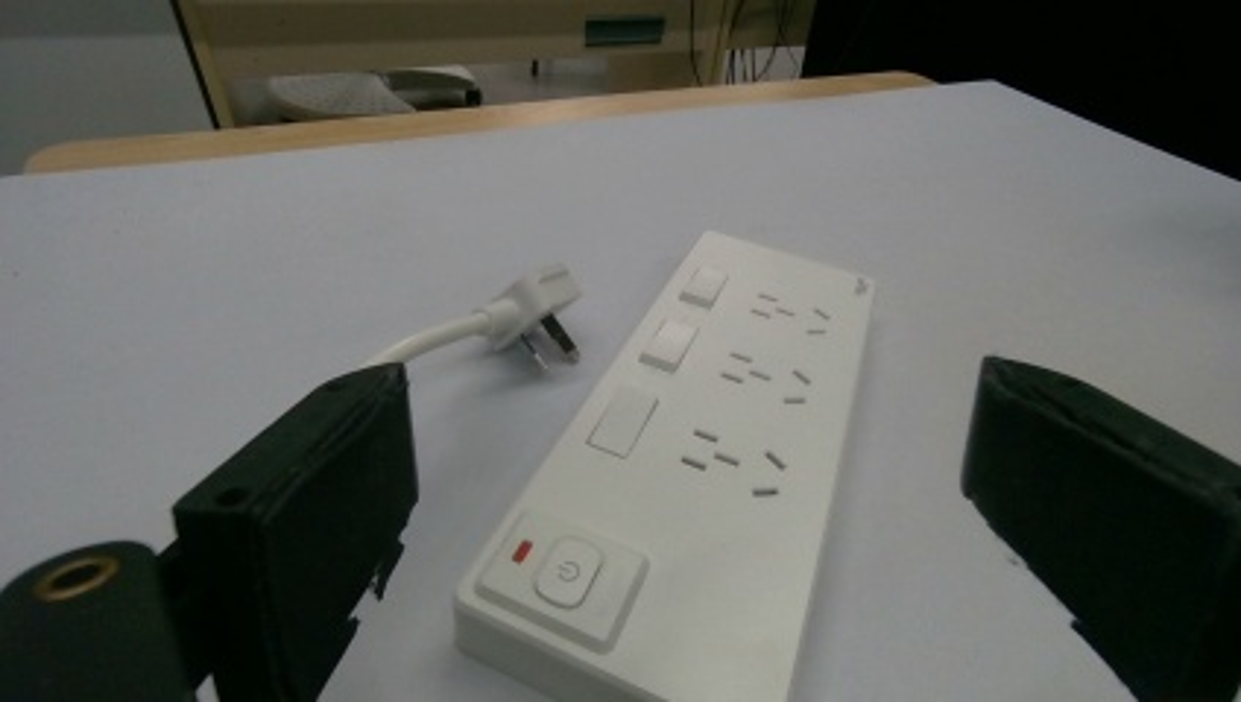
Prompt: Suppose a radar at the camera lens pinged once. Would the echo off the round power button seen at (572,571) arrive after the echo off the white moulded plug?
Response: No

Prompt: Suppose the white moulded plug and the round power button seen at (572,571) traded spots. Would the white moulded plug then be farther from the camera than the round power button seen at (572,571)?
Response: No

